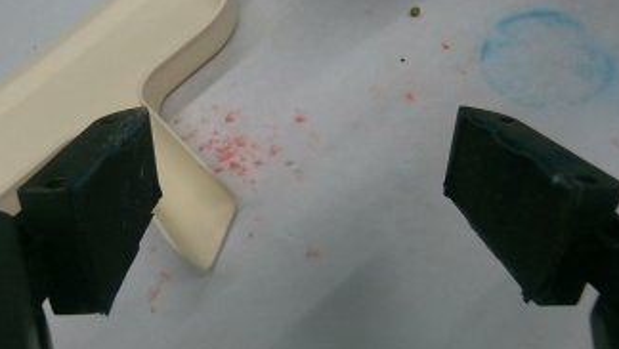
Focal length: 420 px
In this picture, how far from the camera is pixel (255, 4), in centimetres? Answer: Approx. 21.3 cm.
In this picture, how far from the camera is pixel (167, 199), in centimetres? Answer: Approx. 16.8 cm.
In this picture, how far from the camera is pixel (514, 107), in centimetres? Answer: Approx. 15.9 cm.
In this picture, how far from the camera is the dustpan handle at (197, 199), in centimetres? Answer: Approx. 16.5 cm.
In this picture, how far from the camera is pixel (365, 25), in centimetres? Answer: Approx. 19.1 cm.
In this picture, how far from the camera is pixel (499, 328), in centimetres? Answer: Approx. 12.8 cm.
